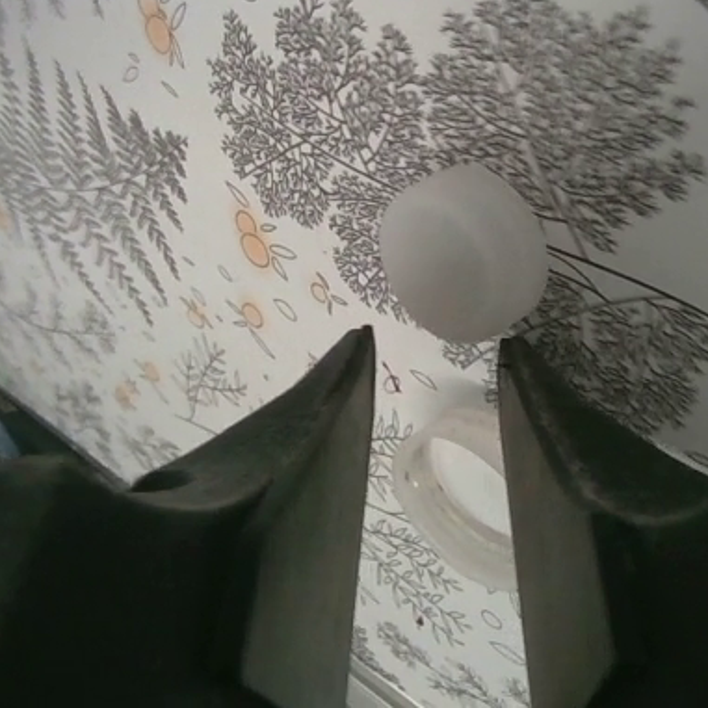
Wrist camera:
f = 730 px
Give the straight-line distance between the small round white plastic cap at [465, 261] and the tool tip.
About 0.026 m
